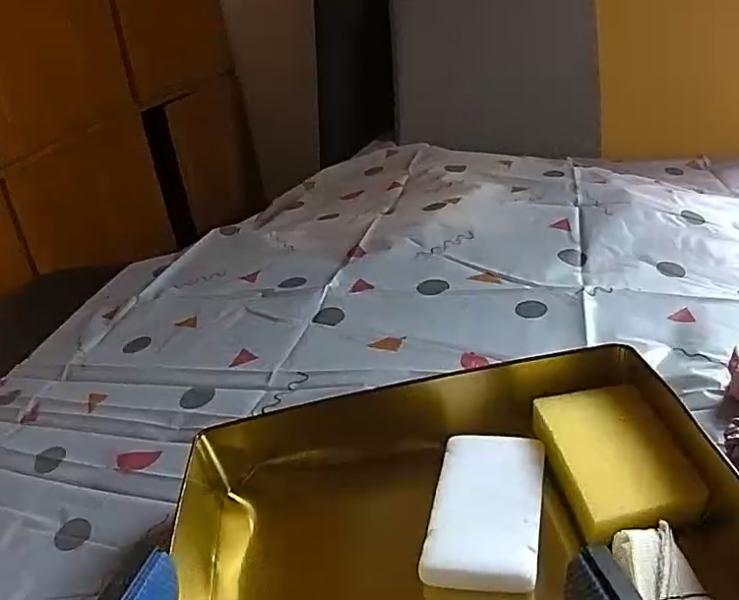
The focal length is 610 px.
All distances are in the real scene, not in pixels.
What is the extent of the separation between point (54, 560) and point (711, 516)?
0.400 m

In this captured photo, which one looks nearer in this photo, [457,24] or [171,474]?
[171,474]

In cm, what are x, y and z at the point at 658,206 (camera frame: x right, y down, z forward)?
(33.4, -11.8, 64.3)

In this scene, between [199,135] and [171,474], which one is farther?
[199,135]

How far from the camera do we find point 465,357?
0.455 metres

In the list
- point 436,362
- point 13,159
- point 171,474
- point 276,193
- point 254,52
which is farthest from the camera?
point 276,193

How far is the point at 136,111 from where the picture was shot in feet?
3.789

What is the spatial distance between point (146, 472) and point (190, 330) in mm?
202

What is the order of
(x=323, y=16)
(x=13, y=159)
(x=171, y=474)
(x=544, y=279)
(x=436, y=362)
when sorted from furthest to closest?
(x=323, y=16) > (x=13, y=159) > (x=544, y=279) > (x=436, y=362) > (x=171, y=474)

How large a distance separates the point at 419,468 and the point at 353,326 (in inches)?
7.55

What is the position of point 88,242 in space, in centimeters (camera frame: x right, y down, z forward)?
(-52.9, -12.1, 105.7)

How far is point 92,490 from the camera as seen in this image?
0.392 meters

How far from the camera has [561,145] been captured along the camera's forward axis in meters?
0.997

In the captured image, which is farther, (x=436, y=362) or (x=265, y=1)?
(x=265, y=1)

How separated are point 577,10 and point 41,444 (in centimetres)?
100.7

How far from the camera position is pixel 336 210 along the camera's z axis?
822mm

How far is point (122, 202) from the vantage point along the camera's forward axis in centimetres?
113.6

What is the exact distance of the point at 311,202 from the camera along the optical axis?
0.897 metres

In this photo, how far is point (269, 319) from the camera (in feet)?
1.866

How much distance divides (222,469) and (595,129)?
86.9cm

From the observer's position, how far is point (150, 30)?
116.8cm

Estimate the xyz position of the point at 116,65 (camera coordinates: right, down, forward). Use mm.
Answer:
(-503, -489, 1087)

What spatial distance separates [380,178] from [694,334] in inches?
21.82
